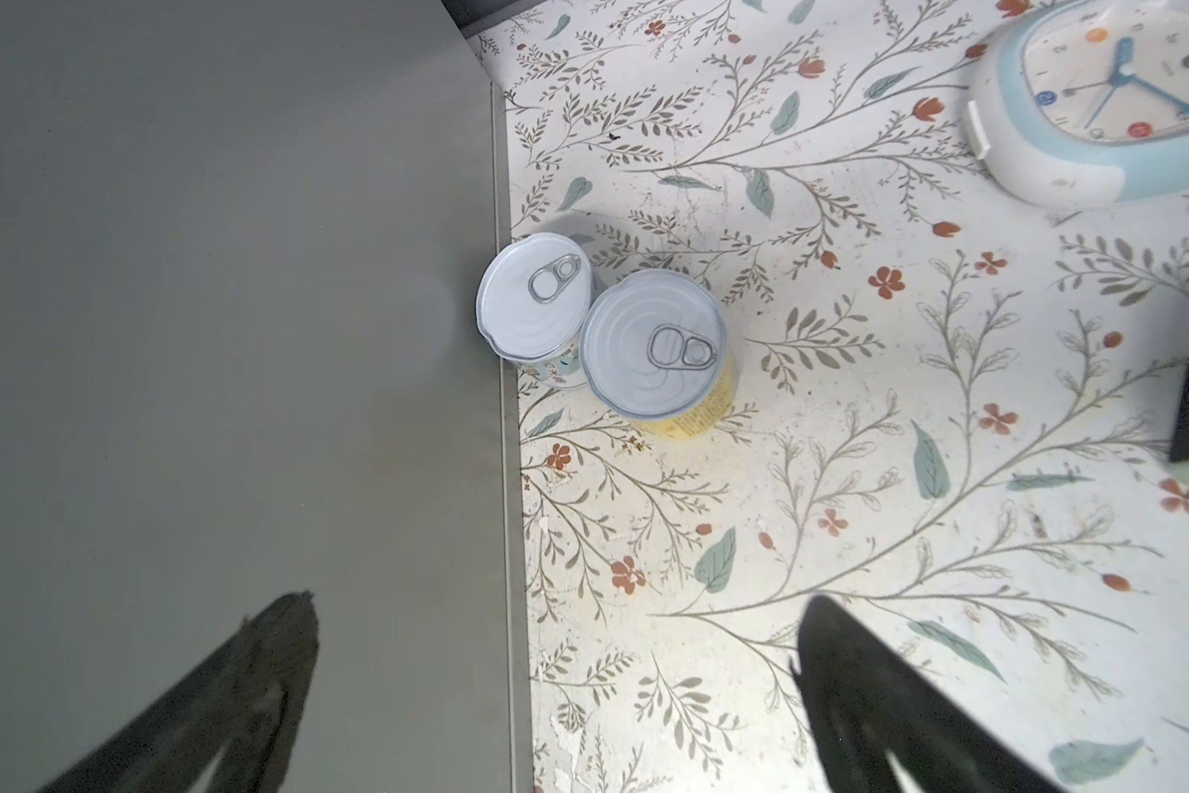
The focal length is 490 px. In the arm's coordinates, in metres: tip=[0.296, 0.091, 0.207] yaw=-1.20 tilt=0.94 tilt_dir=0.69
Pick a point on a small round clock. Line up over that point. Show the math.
Small round clock: pixel (1127, 88)
Where the gripper would land: (698, 586)
Offset right in the image: about 0.223 m
Offset up in the image: about 0.199 m
Image right, in the arm's axes = (cos(yaw), sin(yaw)) = (cos(-1.20), sin(-1.20)) = (0.362, -0.932)
Image up, in the arm's axes = (-sin(yaw), cos(yaw)) = (0.932, 0.362)
Move = offset right * image right + offset up * image up = 0.223 * (0.362, -0.932) + 0.199 * (0.932, 0.362) = (0.266, -0.136) m
Goal = tip + move = (0.296, 0.091) + (0.266, -0.136) = (0.562, -0.045) m
Length of the move = sqrt(0.266^2 + (-0.136)^2) = 0.299 m
Already lined up (within 0.02 m)? 0.299 >= 0.02, so no
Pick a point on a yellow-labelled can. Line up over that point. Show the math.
Yellow-labelled can: pixel (657, 360)
Where the gripper would land: (698, 586)
Offset right in the image: about 0.000 m
Offset up in the image: about 0.097 m
Image right, in the arm's axes = (cos(yaw), sin(yaw)) = (cos(-1.20), sin(-1.20)) = (0.362, -0.932)
Image up, in the arm's axes = (-sin(yaw), cos(yaw)) = (0.932, 0.362)
Move = offset right * image right + offset up * image up = 0.000 * (0.362, -0.932) + 0.097 * (0.932, 0.362) = (0.090, 0.035) m
Goal = tip + move = (0.296, 0.091) + (0.090, 0.035) = (0.386, 0.126) m
Length of the move = sqrt(0.090^2 + 0.035^2) = 0.097 m
Already lined up (within 0.02 m)? 0.097 >= 0.02, so no
